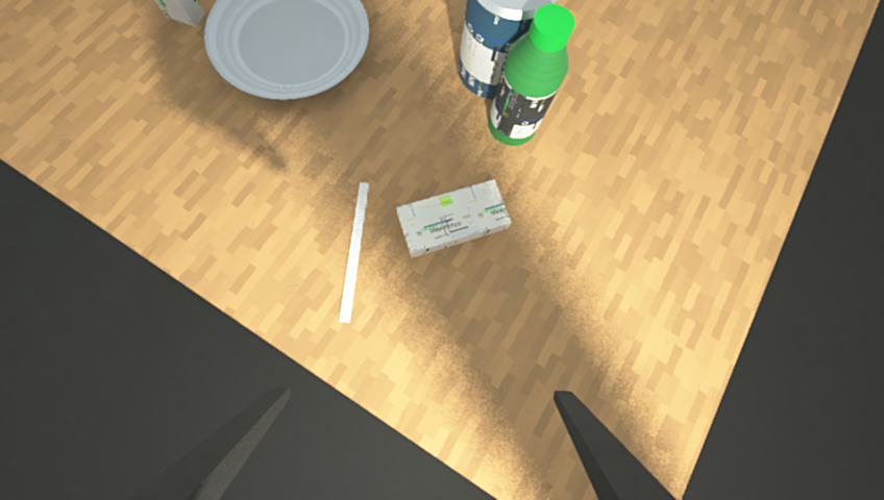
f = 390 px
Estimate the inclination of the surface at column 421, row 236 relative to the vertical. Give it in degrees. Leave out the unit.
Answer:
90
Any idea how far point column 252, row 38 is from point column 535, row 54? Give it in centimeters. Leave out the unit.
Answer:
30.3
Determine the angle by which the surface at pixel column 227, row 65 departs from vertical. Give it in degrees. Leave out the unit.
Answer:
61
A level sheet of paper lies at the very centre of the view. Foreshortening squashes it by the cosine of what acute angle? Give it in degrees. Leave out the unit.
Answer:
15
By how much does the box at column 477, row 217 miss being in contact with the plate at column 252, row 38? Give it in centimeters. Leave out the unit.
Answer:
14.2
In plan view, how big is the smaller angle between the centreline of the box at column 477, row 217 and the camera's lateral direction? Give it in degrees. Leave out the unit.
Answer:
18
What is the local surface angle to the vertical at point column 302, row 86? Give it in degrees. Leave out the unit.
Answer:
64
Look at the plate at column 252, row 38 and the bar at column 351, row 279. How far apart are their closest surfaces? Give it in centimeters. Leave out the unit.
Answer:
9.9
